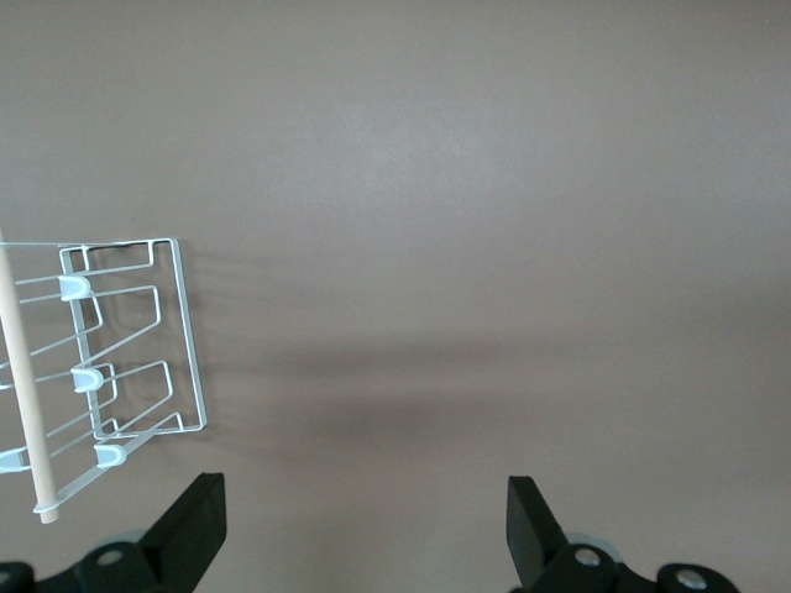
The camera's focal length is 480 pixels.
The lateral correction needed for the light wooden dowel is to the left.
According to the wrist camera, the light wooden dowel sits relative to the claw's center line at 4 centimetres up.
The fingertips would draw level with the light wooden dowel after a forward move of 22 centimetres.
